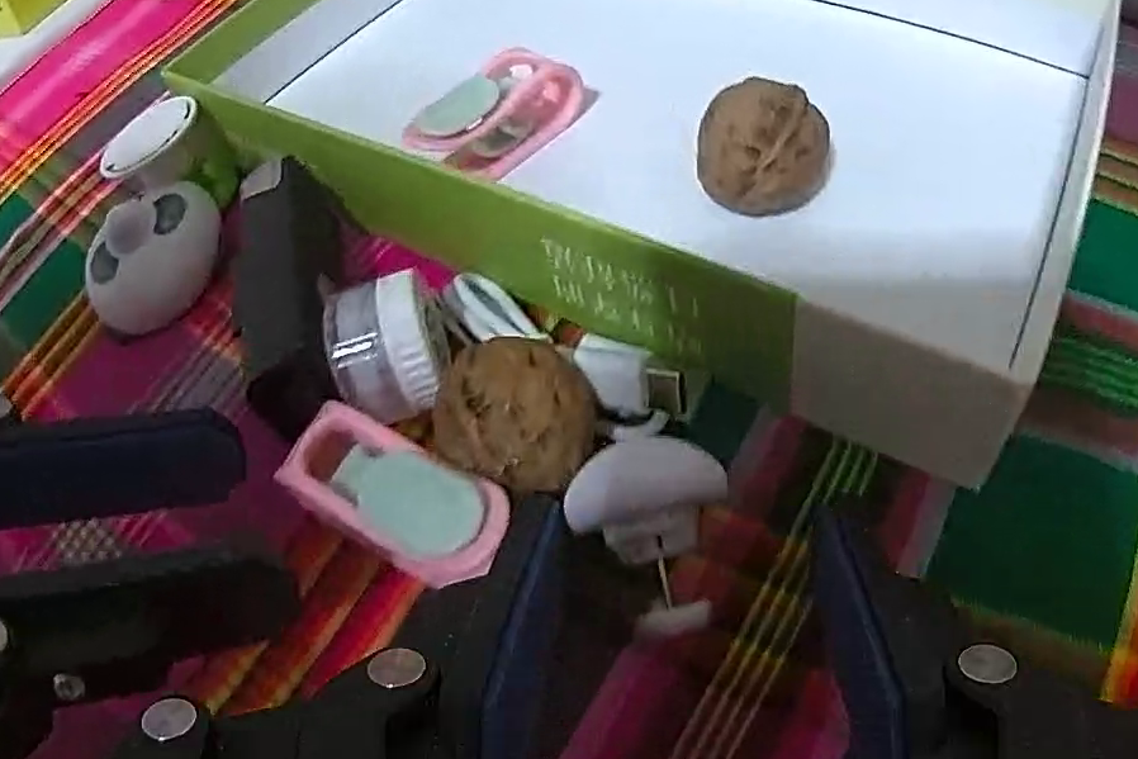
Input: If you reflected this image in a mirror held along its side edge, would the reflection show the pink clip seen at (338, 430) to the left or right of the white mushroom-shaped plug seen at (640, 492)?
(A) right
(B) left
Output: (A) right
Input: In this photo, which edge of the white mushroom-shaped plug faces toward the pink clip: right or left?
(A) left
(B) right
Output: (A) left
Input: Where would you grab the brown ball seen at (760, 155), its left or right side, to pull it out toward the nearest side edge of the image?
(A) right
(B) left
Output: (A) right
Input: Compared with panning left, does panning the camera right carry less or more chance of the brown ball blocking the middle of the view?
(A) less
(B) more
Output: (B) more
